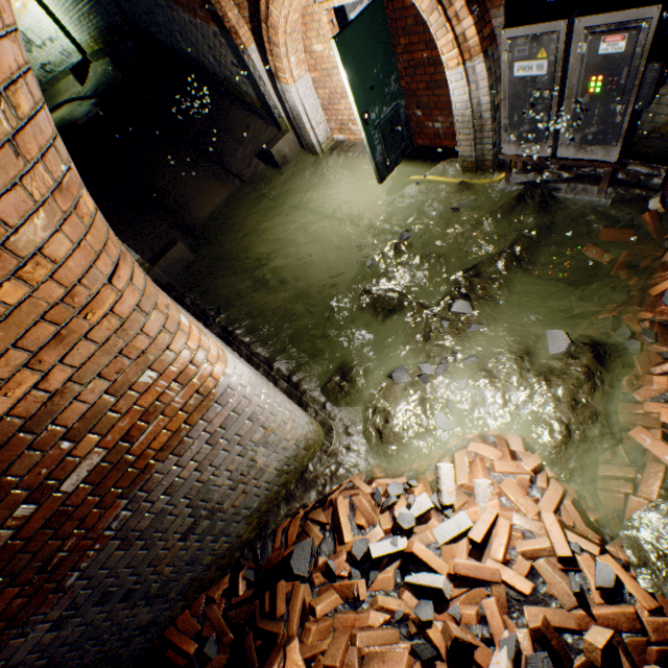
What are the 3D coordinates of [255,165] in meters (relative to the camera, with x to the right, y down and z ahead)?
(-1.87, -4.01, 7.94)

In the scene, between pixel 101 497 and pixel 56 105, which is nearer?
pixel 101 497

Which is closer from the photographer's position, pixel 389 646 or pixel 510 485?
pixel 389 646

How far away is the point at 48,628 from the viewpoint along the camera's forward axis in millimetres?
2008

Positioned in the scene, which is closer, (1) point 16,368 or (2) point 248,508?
(1) point 16,368

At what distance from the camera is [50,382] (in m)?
1.41

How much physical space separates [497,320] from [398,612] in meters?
2.87

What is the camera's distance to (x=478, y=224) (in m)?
4.55

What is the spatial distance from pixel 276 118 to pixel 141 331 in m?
7.82

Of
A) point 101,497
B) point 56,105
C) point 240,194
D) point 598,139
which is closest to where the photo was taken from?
point 101,497

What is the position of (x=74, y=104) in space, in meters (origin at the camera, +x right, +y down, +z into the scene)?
(-9.06, -8.00, 11.66)

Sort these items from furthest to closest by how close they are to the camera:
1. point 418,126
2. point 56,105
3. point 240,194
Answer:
point 56,105 > point 240,194 > point 418,126

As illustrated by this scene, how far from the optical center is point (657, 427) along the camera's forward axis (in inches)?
107

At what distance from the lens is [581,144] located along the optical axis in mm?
3588

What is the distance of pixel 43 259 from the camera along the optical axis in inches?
45.8

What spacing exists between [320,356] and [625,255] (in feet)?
12.2

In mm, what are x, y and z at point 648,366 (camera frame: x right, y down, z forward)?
(2784, 291, 2955)

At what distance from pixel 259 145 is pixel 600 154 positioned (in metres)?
6.89

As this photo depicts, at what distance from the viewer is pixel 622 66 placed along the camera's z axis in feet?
9.48

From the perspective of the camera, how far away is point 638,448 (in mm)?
2760

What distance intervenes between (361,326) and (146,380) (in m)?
3.11

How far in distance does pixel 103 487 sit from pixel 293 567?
5.45 feet

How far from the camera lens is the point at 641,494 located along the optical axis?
2.58m
